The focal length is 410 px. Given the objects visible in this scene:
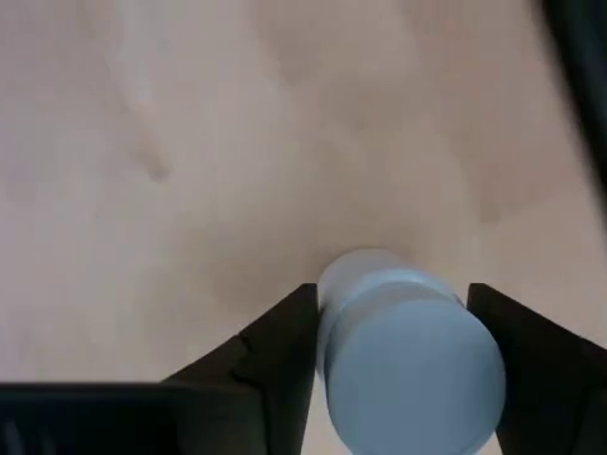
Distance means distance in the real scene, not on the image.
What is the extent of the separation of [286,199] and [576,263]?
11.9cm

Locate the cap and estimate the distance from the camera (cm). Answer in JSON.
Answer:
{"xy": [337, 340], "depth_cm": 7.6}

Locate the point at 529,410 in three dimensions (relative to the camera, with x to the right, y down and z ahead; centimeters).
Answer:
(3.9, 3.1, 6.6)

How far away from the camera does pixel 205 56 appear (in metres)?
0.144

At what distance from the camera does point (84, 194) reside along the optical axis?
0.145m

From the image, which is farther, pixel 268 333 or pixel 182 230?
pixel 182 230

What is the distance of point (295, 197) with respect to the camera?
5.85 inches

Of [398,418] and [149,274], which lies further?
[149,274]

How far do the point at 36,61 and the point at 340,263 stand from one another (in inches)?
4.73

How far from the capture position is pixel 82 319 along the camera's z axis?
148 millimetres

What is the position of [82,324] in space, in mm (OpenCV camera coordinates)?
(-76, 34, 148)

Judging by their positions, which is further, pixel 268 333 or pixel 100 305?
pixel 100 305

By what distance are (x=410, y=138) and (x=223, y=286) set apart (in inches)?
3.42

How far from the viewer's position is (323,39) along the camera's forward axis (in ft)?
0.476

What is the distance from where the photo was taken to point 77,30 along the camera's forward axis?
0.141 meters

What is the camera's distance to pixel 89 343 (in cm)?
14.9

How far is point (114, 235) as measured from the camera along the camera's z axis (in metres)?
0.147

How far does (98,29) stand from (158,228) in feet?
0.223
